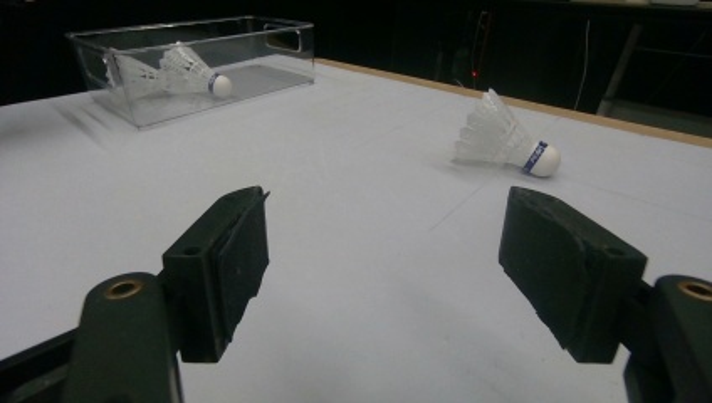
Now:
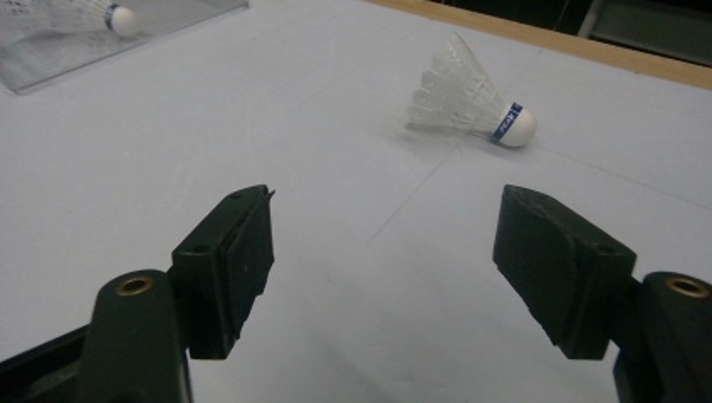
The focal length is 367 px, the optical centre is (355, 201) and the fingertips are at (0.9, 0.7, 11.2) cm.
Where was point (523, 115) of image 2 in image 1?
[548, 150]
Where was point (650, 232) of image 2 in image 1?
[663, 240]
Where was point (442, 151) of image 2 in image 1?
[483, 178]
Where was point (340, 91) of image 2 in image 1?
[394, 137]
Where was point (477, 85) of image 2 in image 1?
[511, 126]
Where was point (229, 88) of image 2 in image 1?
[303, 132]
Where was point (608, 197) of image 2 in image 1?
[626, 213]
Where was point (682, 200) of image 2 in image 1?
[690, 219]
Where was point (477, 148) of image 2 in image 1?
[512, 177]
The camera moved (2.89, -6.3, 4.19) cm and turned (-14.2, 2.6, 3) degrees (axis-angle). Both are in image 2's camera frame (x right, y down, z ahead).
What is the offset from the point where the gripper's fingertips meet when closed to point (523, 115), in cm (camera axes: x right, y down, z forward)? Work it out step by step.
Match in image 1: (548, 150)
Lens distortion: small
Corrected for the turn = (548, 150) rotated by (14.2, -2.6, -3) degrees = (535, 44)
Shift in y = 44 - 115 = -71 px
Pixels from centre = 44 - 201 = -157 px
Depth = (focal length * move down - pixels from centre * move ahead) / shift = (367 * (-6.3) - (-157) * 4.19) / (-71) = (-2312.1 - (-657.83)) / (-71) = -1654.27 / (-71) = 23.3 cm
Right of the camera = (x - centre x) * depth / focal length = (523 - 355) * 23.3 / 367 = 10.7 cm
Down from the camera = (y - centre y) * depth / focal length = (115 - 201) * 23.3 / 367 = -5.5 cm
From the fingertips = (right, down, depth) - fingertips = (10.7, -5.5, 23.3) - (0.9, 0.7, 11.2) = (9.8, -6.2, 12.1) cm
If I closed now, would that point be between the fingertips? no
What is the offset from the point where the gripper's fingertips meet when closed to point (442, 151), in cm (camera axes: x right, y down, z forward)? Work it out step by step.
Match in image 1: (483, 178)
Lens distortion: small
Corrected for the turn = (483, 178) rotated by (14.2, -2.6, -3) degrees = (467, 78)
Shift in y = 78 - 151 = -73 px
Pixels from centre = 78 - 201 = -123 px
Depth = (focal length * move down - pixels from centre * move ahead) / shift = (367 * (-6.3) - (-123) * 4.19) / (-73) = (-2312.1 - (-515.37)) / (-73) = -1796.73 / (-73) = 24.6 cm
Right of the camera = (x - centre x) * depth / focal length = (442 - 355) * 24.6 / 367 = 5.8 cm
Down from the camera = (y - centre y) * depth / focal length = (151 - 201) * 24.6 / 367 = -3.4 cm
From the fingertips = (right, down, depth) - fingertips = (5.8, -3.4, 24.6) - (0.9, 0.7, 11.2) = (4.9, -4.1, 13.4) cm
If I closed now, would that point be between the fingertips? no
